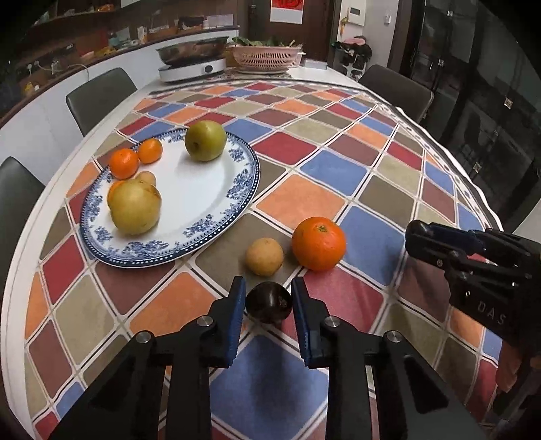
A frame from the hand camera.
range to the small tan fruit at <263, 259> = 13.9cm
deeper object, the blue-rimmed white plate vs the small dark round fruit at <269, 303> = The blue-rimmed white plate
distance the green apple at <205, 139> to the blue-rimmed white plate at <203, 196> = 6.4cm
